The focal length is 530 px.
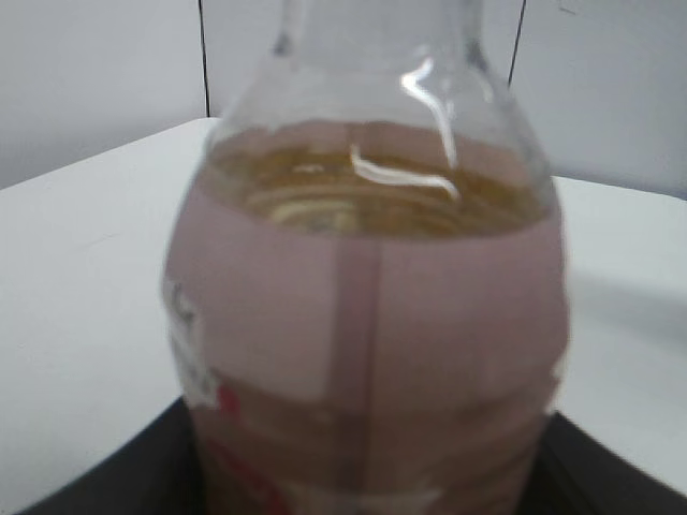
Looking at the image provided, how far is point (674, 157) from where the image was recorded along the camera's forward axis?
0.513 m

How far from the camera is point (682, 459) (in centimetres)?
23.7

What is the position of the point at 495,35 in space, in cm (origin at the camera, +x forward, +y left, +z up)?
(52.4, -15.0, 20.1)

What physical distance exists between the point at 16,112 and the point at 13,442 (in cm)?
38.7

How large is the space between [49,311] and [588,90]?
49.9 cm

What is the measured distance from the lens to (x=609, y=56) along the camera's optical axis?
19.72 inches

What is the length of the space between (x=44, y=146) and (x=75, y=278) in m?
0.263

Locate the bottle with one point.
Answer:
(370,322)

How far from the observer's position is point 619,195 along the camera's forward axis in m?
0.510

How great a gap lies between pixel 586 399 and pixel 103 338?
0.843 feet

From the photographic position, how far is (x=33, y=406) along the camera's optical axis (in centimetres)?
24.7

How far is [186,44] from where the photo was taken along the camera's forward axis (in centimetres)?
65.3

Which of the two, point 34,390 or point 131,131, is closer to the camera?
point 34,390

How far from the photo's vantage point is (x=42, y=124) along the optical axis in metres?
0.532

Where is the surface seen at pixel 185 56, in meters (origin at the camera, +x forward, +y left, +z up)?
(0.657, 0.196, 0.227)

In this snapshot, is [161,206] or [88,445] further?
[161,206]

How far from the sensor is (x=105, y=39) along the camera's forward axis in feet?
1.845

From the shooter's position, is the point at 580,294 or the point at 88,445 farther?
the point at 580,294
